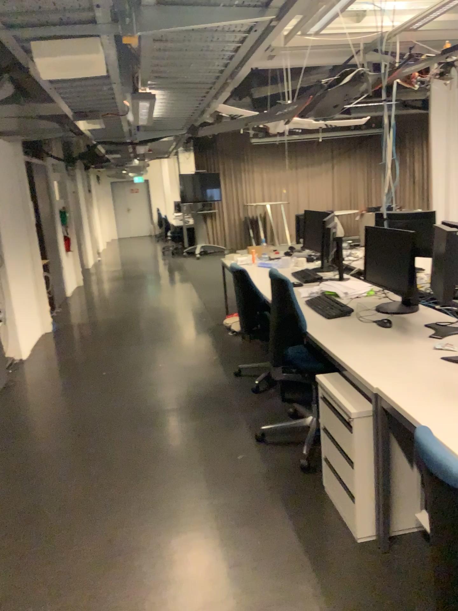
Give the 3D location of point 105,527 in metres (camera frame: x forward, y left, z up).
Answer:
(2.41, 0.58, -1.08)

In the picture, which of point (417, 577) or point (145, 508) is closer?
point (417, 577)

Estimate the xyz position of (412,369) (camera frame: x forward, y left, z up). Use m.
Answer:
(2.13, -0.77, -0.30)

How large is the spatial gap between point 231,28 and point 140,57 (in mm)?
491

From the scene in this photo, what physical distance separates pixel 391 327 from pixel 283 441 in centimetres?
91

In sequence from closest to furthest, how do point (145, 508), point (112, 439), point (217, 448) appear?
point (145, 508) < point (217, 448) < point (112, 439)

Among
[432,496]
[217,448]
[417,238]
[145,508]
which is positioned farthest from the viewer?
[217,448]

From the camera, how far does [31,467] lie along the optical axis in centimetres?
301

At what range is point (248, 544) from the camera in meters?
2.22

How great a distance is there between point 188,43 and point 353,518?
2189 millimetres

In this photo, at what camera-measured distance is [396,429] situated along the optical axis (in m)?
1.84

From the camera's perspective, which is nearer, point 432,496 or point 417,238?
point 432,496

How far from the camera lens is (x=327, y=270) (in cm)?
450

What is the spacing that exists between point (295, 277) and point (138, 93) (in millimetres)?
1920

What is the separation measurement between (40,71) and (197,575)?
2126mm

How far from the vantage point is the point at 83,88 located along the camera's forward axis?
9.04 feet

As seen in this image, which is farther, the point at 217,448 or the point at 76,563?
the point at 217,448

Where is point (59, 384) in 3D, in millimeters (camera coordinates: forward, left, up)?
(4309, 1423, -722)

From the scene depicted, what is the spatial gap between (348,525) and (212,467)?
854 mm

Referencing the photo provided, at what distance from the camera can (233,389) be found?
3949mm

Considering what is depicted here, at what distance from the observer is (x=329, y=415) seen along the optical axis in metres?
2.35

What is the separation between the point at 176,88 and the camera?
319 cm

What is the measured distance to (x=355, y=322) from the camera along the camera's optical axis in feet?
9.44
